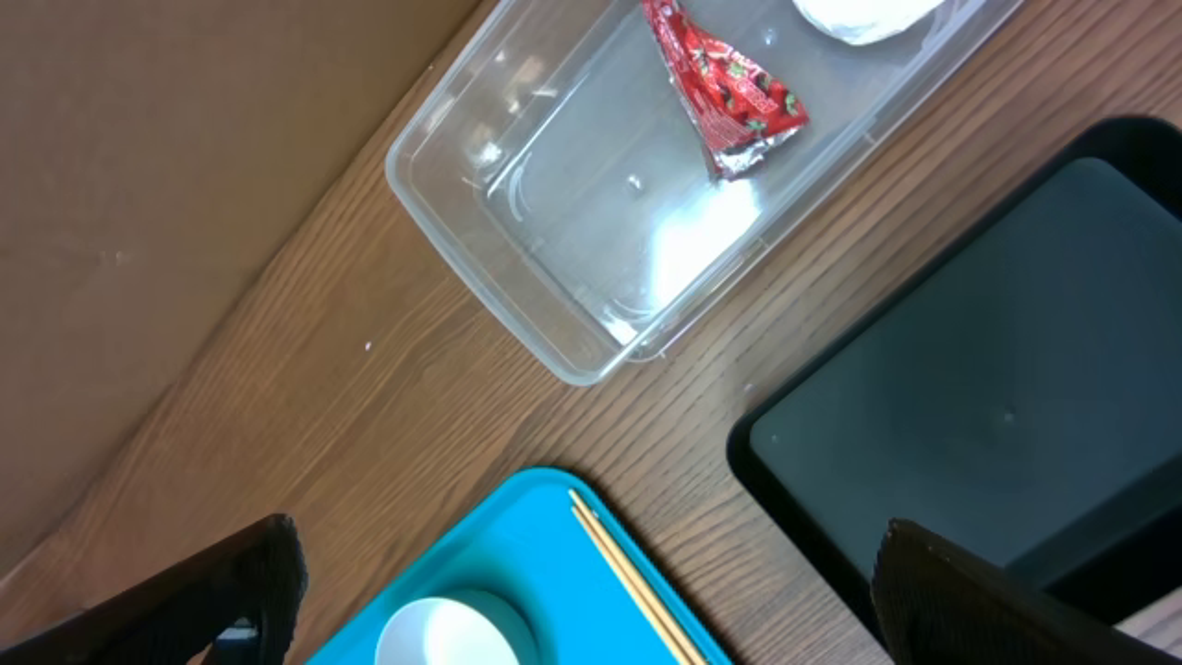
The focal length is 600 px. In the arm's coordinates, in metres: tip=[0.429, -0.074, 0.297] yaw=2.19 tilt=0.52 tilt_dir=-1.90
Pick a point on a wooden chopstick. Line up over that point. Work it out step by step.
Wooden chopstick: at (654, 610)
Going straight down, the gripper lands at: (738, 377)
Error right in the image ≈ -0.053 m
Error up in the image ≈ -0.157 m
Image right, in the arm's axes = (cos(yaw), sin(yaw)) = (cos(2.19), sin(2.19)) = (-0.580, 0.814)
Image up, in the arm's axes = (-sin(yaw), cos(yaw)) = (-0.814, -0.580)
Move = error right * image right + error up * image up = -0.053 * (-0.580, 0.814) + (-0.157) * (-0.814, -0.580) = (0.159, 0.048) m
New position = tip + move = (0.429, -0.074) + (0.159, 0.048) = (0.588, -0.026) m
Distance to move = sqrt(0.159^2 + 0.048^2) = 0.166 m
Lined up to begin with (within 0.02 m)? 0.166 >= 0.02, so no
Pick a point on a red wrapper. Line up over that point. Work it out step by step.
Red wrapper: at (745, 109)
Going straight down, the gripper lands at: (738, 377)
Error right in the image ≈ 0.005 m
Error up in the image ≈ 0.165 m
Image right, in the arm's axes = (cos(yaw), sin(yaw)) = (cos(2.19), sin(2.19)) = (-0.580, 0.814)
Image up, in the arm's axes = (-sin(yaw), cos(yaw)) = (-0.814, -0.580)
Move = error right * image right + error up * image up = 0.005 * (-0.580, 0.814) + 0.165 * (-0.814, -0.580) = (-0.137, -0.092) m
New position = tip + move = (0.429, -0.074) + (-0.137, -0.092) = (0.292, -0.166) m
Distance to move = sqrt((-0.137)^2 + (-0.092)^2) = 0.165 m
Lined up to begin with (within 0.02 m)? 0.165 >= 0.02, so no
